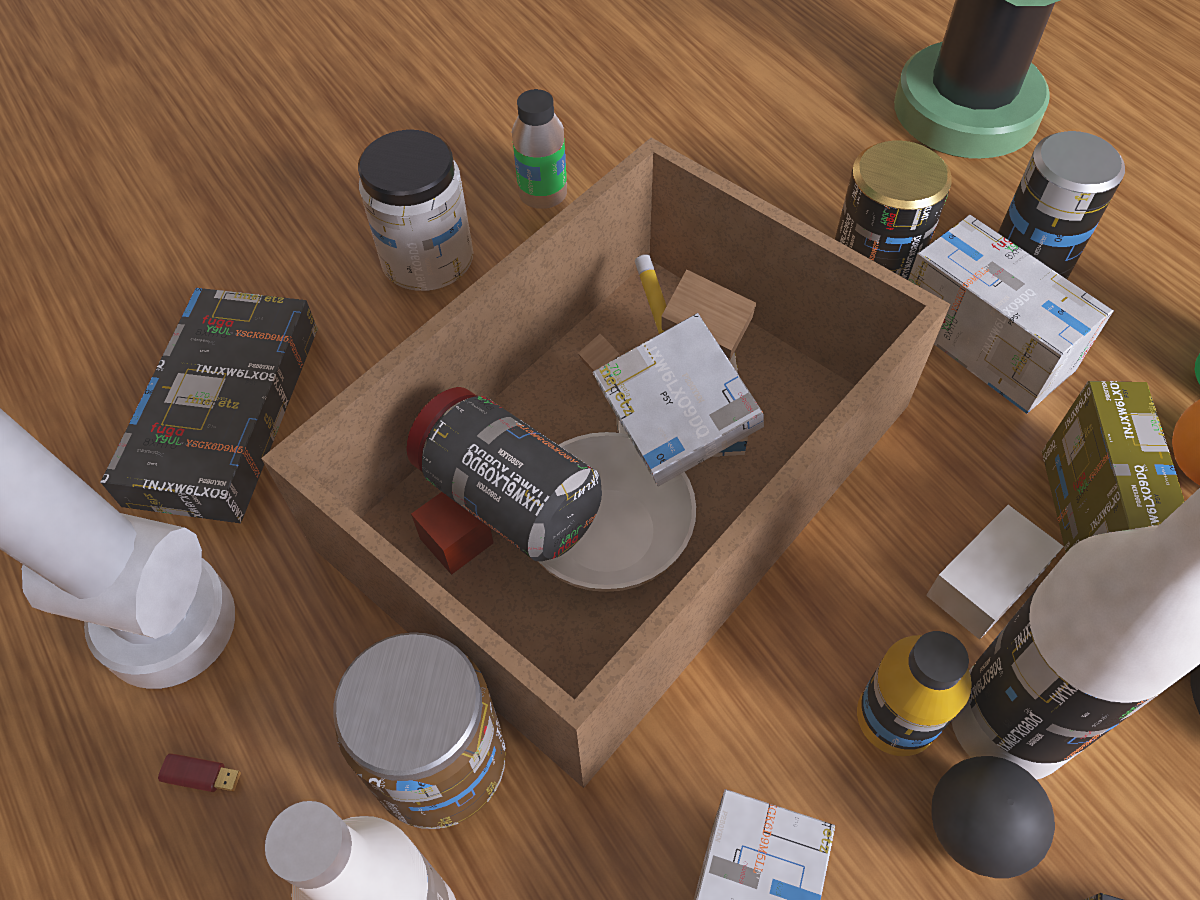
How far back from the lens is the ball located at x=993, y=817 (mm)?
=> 555 mm or so.
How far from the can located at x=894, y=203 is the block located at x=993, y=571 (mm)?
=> Close to 278 mm.
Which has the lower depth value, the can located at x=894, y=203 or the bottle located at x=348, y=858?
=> That would be the bottle.
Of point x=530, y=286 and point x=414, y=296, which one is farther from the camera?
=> I'd go with point x=414, y=296.
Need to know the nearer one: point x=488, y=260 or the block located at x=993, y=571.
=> The block located at x=993, y=571 is closest.
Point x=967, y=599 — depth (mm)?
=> 660 mm from the camera.
